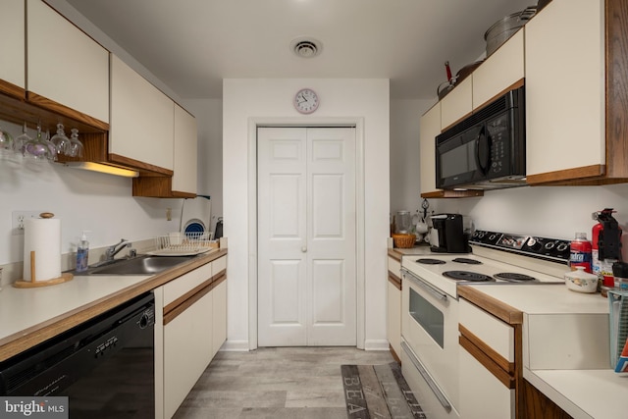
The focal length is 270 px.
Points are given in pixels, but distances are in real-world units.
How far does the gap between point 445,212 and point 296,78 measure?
198 cm

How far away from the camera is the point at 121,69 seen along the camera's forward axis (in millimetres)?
1558

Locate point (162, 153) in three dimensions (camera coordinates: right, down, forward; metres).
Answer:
(-1.10, -0.40, 1.98)

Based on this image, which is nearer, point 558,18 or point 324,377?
point 558,18

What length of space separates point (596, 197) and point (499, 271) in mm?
565

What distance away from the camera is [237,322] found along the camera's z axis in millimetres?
2516

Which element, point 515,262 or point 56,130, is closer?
point 56,130

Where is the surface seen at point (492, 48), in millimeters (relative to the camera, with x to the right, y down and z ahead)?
(1029, -929, 1583)

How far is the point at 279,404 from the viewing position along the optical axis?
1805 millimetres

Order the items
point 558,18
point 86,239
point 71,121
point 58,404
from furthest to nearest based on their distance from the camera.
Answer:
1. point 86,239
2. point 71,121
3. point 558,18
4. point 58,404

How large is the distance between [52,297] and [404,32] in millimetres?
2468

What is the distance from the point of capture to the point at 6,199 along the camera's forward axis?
50.1 inches

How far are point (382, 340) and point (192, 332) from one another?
5.40 ft

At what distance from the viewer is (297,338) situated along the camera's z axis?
2598mm

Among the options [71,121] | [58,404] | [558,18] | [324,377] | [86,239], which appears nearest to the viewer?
[58,404]

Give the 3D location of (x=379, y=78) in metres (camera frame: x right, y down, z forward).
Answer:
(0.60, -1.22, 2.54)

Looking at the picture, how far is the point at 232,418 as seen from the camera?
5.53 feet

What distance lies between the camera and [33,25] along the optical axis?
107 cm

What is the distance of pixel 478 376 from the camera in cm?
112

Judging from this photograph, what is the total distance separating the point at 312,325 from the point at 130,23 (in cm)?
276

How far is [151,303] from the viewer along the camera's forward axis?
4.46ft

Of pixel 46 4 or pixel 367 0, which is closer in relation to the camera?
pixel 46 4

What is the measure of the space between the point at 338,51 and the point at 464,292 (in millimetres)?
1914
